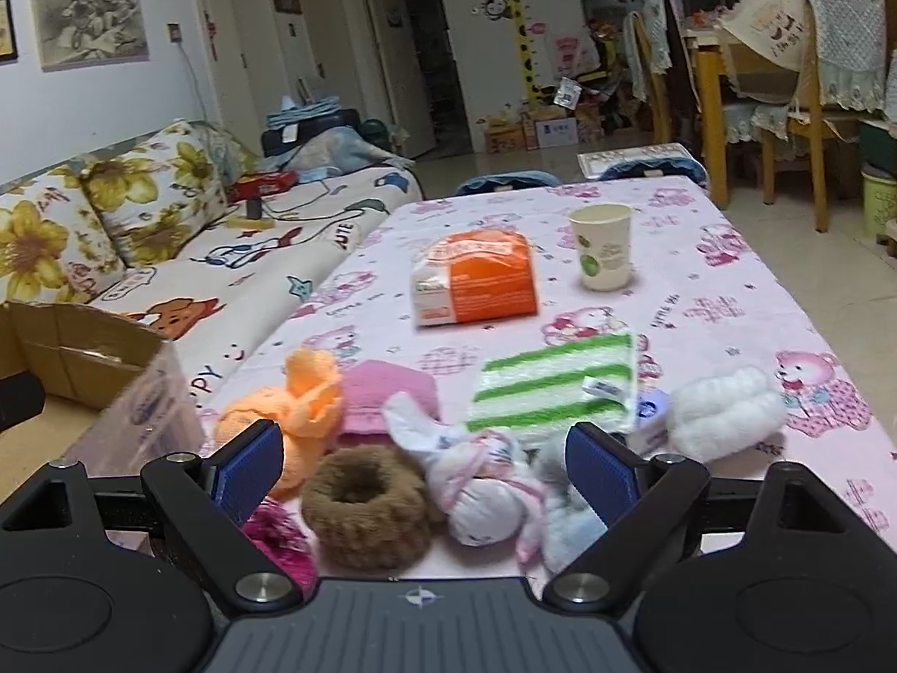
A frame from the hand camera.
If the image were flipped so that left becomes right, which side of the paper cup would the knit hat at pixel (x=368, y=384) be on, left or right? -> right
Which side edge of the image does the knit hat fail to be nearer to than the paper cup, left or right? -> right
